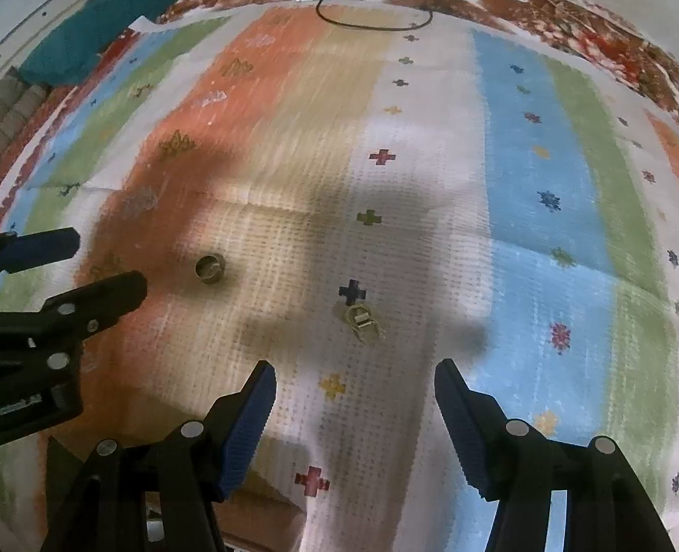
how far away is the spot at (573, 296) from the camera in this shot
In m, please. around 0.178 metres
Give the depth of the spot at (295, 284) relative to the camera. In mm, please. around 194 millimetres
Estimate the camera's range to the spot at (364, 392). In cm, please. around 16.6 centimetres
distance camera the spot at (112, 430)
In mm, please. around 157 millimetres
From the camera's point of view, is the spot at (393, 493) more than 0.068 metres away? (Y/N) Y
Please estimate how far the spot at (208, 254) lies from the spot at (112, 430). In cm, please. around 14.5 centimetres
